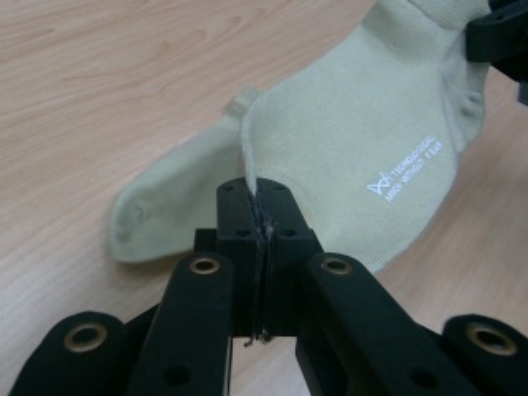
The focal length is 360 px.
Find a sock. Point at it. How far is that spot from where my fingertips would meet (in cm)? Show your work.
Where the fingertips would meet: pixel (246, 222), depth ≈ 11.4 cm
Sock: pixel (358, 131), depth ≈ 13.8 cm
Forward = object depth - fingertip depth = 13.8 - 11.4 = 2.4 cm
Right of the fingertips ≈ 4.5 cm
Down from the fingertips ≈ -3.3 cm
Distance = √(forward² + right² + down²) = √(2.4² + 4.5² + (-3.3)²) = 6.1 cm
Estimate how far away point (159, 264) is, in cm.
20.7
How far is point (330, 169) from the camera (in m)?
0.126
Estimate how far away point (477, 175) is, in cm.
30.5
